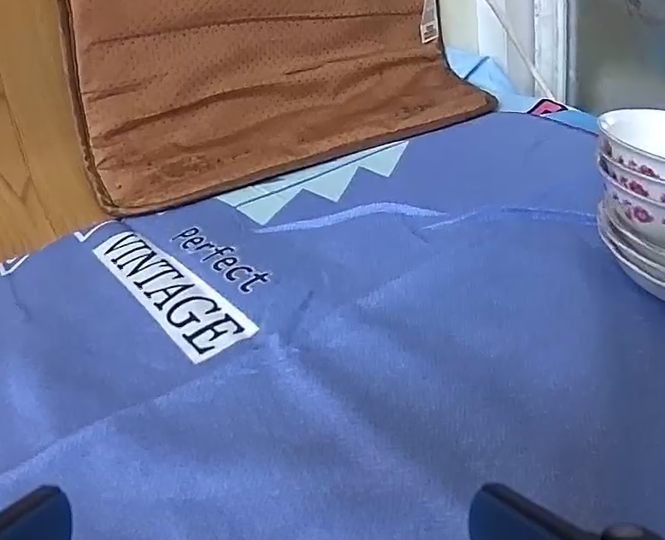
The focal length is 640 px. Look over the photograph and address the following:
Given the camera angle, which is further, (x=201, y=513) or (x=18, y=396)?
(x=18, y=396)

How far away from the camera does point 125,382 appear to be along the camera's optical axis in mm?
273

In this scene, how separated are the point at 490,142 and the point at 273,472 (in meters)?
0.345

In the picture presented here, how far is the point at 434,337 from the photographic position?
0.277 metres

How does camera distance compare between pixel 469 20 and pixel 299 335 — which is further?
pixel 469 20

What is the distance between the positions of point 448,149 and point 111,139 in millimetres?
263

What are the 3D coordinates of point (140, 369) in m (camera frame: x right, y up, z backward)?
(-0.088, -0.045, -0.280)

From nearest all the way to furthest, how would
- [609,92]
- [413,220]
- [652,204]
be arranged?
[652,204]
[413,220]
[609,92]

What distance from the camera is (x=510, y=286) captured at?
304 mm

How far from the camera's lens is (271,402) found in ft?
0.824

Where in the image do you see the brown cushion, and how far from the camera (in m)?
(428, 17), 0.620 m

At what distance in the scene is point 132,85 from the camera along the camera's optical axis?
1.541ft

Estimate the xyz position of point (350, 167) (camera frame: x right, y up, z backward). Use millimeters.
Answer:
(14, 76, -469)

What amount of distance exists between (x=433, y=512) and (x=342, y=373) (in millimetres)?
78

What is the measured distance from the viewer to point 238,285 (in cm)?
32.9

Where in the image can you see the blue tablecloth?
[350, 406]

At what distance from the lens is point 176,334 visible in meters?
0.302

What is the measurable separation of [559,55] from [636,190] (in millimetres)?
464

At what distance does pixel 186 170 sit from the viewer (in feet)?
1.600
